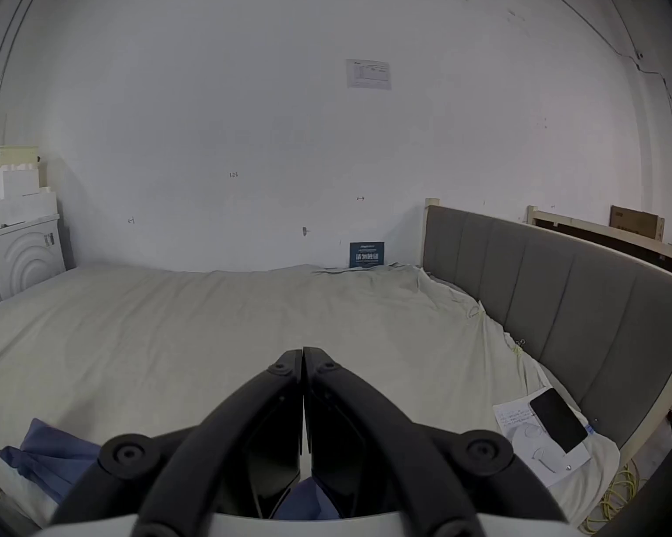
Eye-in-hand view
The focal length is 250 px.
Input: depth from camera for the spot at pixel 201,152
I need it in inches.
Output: 39.3 inches
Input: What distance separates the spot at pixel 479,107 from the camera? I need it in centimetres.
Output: 107.8 centimetres
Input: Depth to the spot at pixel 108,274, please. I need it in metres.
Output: 0.919 metres
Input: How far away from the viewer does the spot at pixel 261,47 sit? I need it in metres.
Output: 0.853 metres
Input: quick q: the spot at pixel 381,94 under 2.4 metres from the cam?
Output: yes
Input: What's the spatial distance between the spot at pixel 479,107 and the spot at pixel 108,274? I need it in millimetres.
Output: 2233 millimetres
